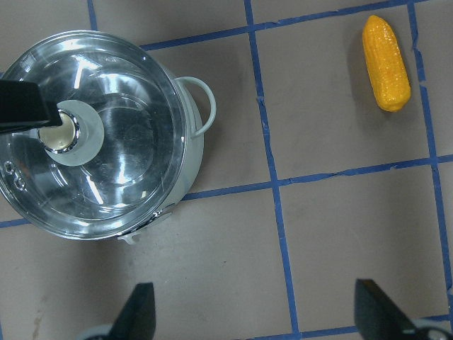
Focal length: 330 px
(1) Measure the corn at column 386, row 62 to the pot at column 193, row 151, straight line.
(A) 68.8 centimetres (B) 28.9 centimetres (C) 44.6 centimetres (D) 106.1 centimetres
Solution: (B) 28.9 centimetres
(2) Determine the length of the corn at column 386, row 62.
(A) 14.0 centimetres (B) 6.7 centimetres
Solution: (A) 14.0 centimetres
